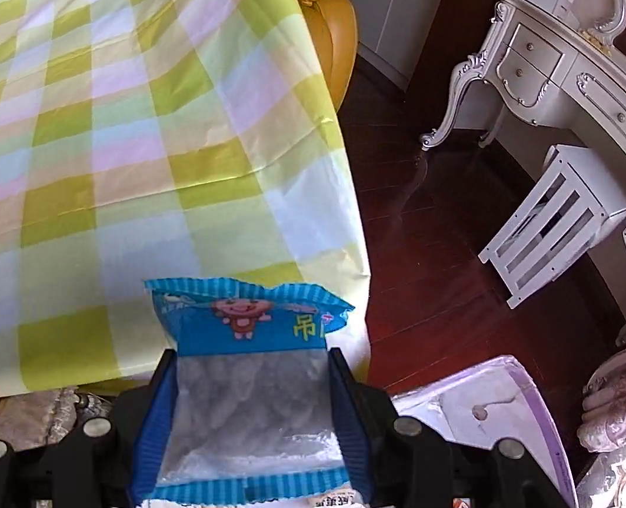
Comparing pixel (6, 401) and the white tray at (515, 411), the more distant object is the white tray at (515, 411).
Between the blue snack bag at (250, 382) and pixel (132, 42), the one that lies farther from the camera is pixel (132, 42).
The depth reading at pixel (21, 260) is 17.1 centimeters.
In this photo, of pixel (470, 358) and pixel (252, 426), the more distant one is pixel (470, 358).
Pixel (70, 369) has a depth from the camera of 14.9 centimeters.
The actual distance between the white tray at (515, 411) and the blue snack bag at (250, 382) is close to 26.4 centimeters.
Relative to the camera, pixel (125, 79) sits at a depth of 29.1 centimeters.
